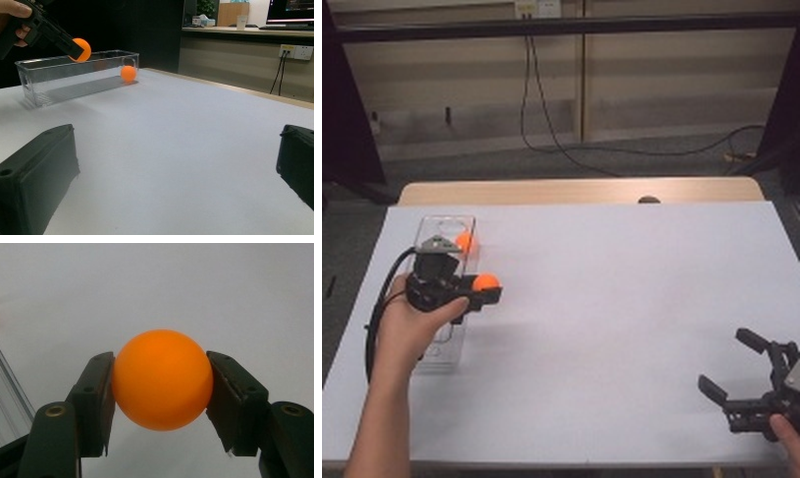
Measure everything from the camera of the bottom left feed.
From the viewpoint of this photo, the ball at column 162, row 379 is 6.9 centimetres away.
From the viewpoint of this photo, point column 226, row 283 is 30.4 centimetres away.
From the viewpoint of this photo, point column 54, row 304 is 22.2 centimetres away.
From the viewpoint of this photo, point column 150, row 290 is 26.4 centimetres away.
